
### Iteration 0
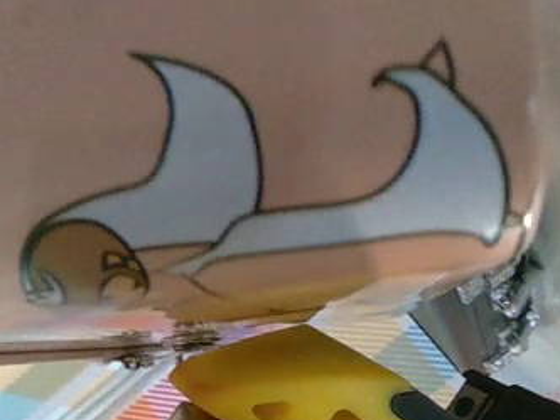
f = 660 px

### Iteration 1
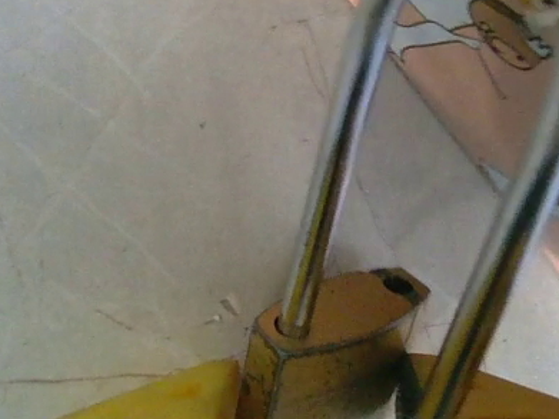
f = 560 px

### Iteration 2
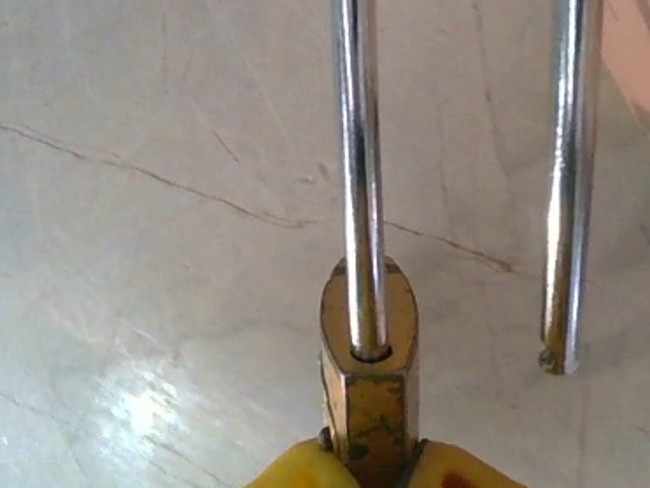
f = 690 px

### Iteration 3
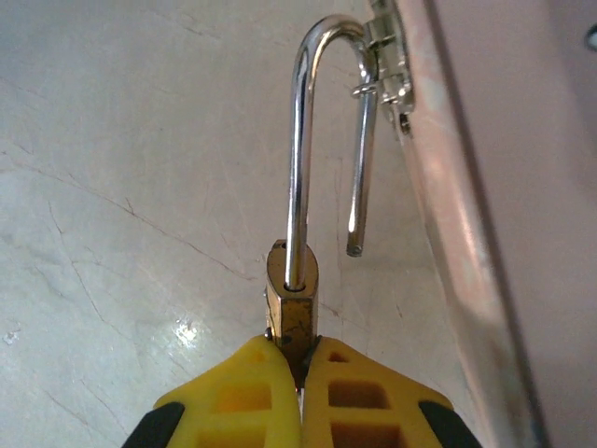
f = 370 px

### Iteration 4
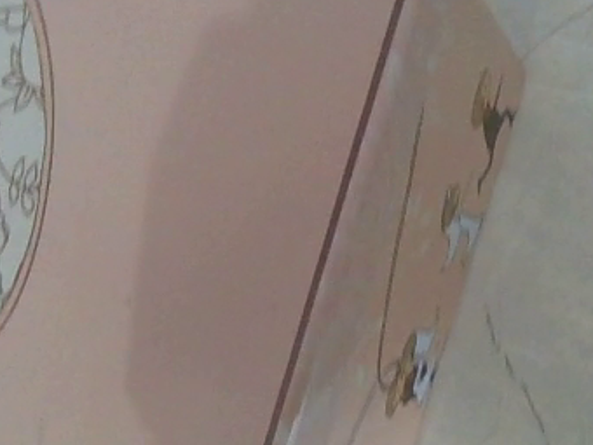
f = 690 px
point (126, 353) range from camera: 5in
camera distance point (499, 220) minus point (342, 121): 3in
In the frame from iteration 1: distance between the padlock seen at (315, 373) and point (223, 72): 2in
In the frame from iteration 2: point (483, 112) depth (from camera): 4in
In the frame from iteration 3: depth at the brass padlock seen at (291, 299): 3in
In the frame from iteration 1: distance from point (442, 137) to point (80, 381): 3in
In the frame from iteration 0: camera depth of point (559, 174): 12in
